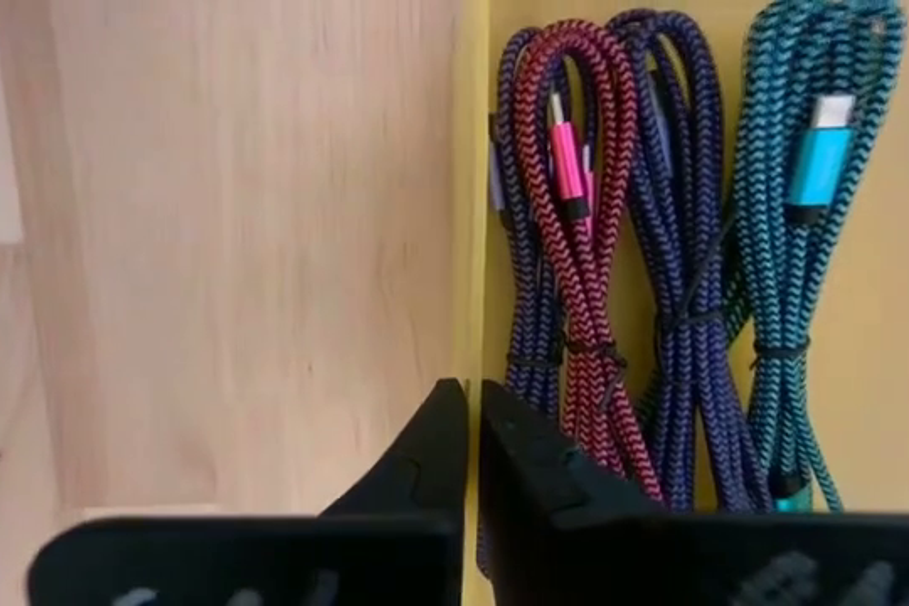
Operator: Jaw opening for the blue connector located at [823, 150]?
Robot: 10 millimeters
